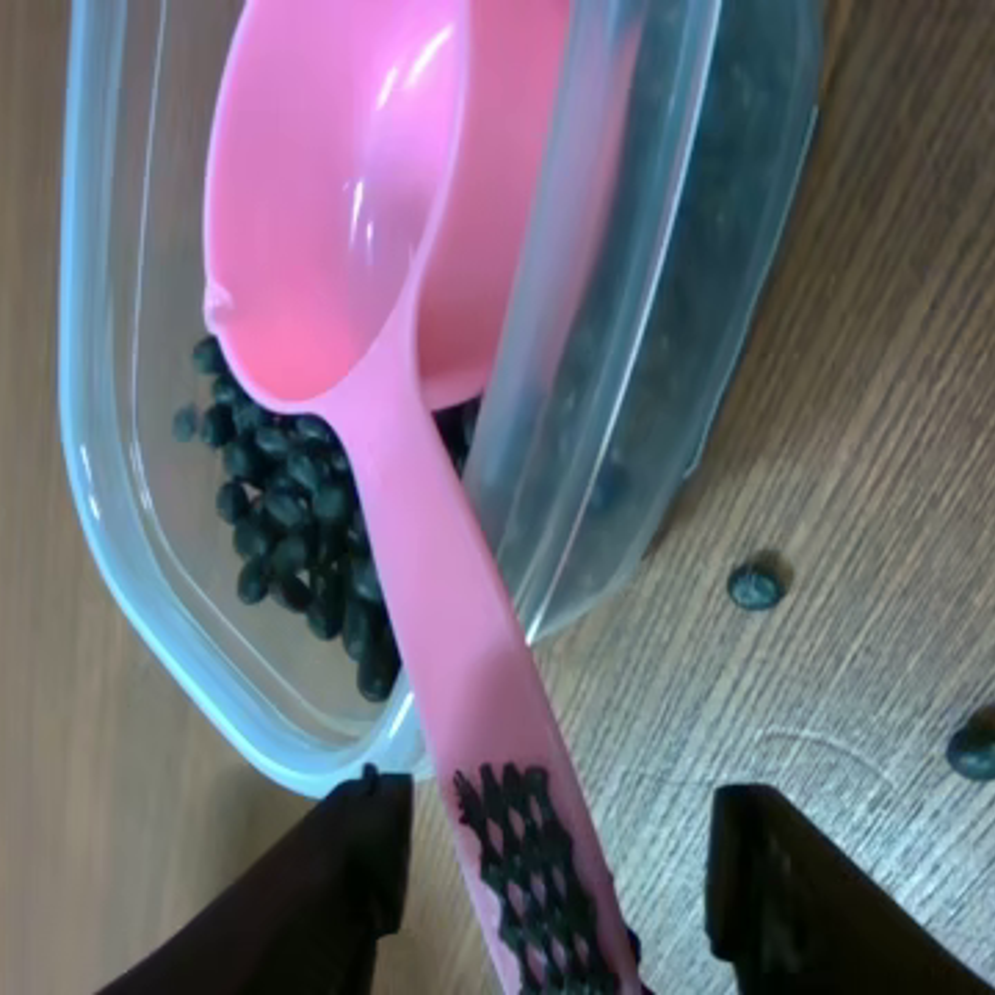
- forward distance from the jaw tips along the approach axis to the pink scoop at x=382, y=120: 92 mm.
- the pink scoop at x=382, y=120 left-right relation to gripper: Left.
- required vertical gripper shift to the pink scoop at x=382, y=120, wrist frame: Up by 66 mm.
